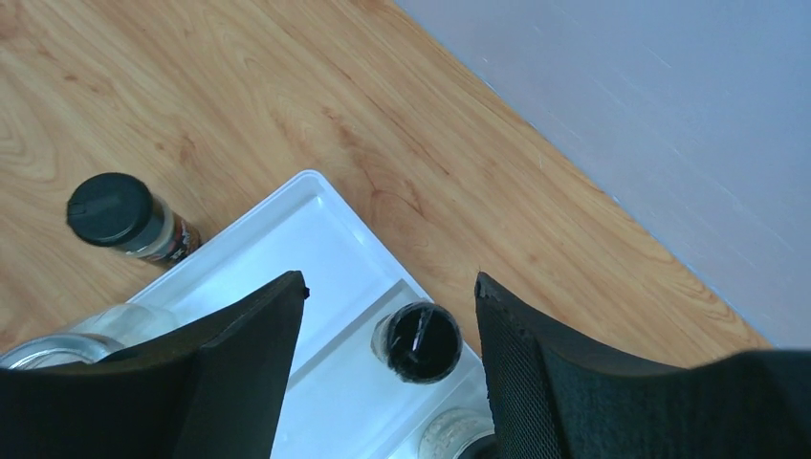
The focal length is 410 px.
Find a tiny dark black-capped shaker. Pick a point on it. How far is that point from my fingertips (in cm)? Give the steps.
Where the fingertips would meet: at (385, 281), depth: about 14.9 cm
Tiny dark black-capped shaker: at (122, 219), depth: about 21.2 cm
Ahead = object depth - fingertip depth = 21.2 - 14.9 = 6.3 cm
Right of the fingertips: about -13.9 cm
Down from the fingertips: about -2.3 cm
Distance = sqrt(ahead^2 + right^2 + down^2) = sqrt(6.3^2 + (-13.9)^2 + (-2.3)^2) = 15.4 cm
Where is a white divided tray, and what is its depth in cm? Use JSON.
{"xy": [359, 415], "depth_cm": 29.5}
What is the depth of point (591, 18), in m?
0.273
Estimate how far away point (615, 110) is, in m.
0.309
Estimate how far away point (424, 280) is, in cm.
33.2
